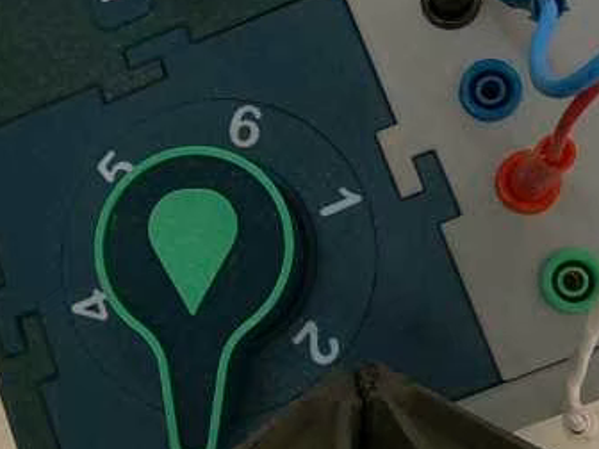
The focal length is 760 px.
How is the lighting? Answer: Rather dim, with muted colours.
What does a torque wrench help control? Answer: How tightly a fastener is turned.
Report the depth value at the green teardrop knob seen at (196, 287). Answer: It's 0.152 metres away.
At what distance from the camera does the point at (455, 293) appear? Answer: 0.165 metres, roughly.
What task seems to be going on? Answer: A gripper seems to be getting ready to turn a dial on a panel.
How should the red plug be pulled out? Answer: Grip the plug body and pull it straight out, rather than tugging on the wire.
